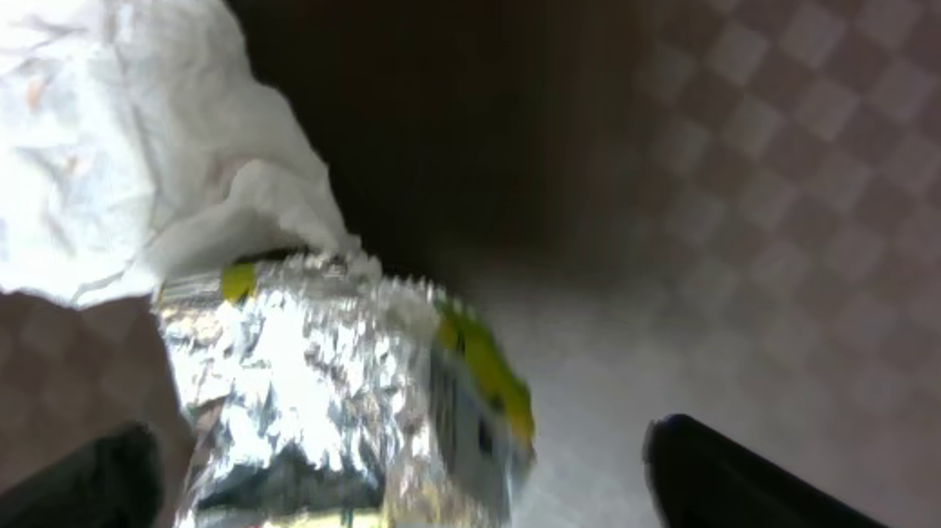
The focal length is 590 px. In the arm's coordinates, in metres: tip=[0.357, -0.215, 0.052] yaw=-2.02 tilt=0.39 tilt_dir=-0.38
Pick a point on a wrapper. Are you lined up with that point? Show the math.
Wrapper: at (353, 396)
Going straight down, the gripper lands at: (395, 449)
Offset right in the image ≈ -0.007 m
Offset up in the image ≈ 0.009 m
Image right, in the arm's axes = (cos(yaw), sin(yaw)) = (cos(-2.02), sin(-2.02)) = (-0.434, -0.901)
Image up, in the arm's axes = (-sin(yaw), cos(yaw)) = (0.901, -0.434)
Move = offset right × image right + offset up × image up = -0.007 × (-0.434, -0.901) + 0.009 × (0.901, -0.434) = (0.011, 0.002) m
Target = tip + move = (0.357, -0.215) + (0.011, 0.002) = (0.368, -0.213) m
Distance to move = √(0.011² + 0.002²) = 0.011 m
Lined up (within 0.02 m)? 0.011 < 0.02, so yes
